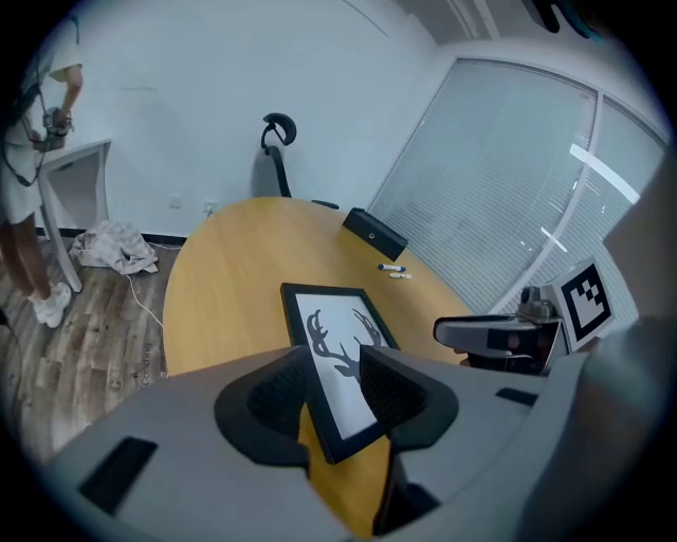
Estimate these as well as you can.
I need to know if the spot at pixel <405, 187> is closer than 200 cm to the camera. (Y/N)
Y.
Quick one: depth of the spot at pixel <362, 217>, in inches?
23.5 in.
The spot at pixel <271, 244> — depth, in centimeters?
30.2 cm.
